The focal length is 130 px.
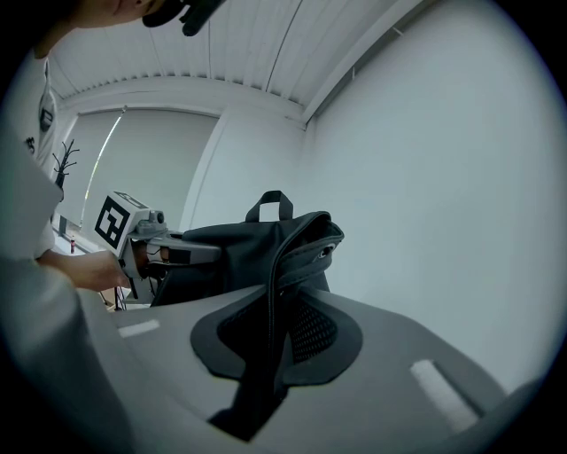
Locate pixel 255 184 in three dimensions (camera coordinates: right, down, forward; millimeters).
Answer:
(-289, -400, 1333)

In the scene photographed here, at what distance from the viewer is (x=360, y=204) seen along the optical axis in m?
0.66

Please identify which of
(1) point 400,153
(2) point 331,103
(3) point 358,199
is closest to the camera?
(1) point 400,153

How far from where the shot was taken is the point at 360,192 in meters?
0.67

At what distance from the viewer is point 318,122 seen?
1381 millimetres

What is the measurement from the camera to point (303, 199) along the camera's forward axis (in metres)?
1.32

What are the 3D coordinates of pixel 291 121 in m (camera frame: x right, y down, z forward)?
(0.109, -1.343, 1.518)

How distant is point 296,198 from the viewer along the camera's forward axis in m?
1.45

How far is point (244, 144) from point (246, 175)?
38.0cm

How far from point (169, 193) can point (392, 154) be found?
194.7 centimetres

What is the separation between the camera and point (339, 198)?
0.83 metres

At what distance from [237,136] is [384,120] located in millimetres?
1375

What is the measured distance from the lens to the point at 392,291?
397 millimetres

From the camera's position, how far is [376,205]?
22.00 inches

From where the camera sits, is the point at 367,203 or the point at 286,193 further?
the point at 286,193

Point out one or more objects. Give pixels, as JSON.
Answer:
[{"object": "backpack", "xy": [248, 252]}]

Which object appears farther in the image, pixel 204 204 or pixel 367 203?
pixel 204 204

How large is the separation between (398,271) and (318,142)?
137.7 cm
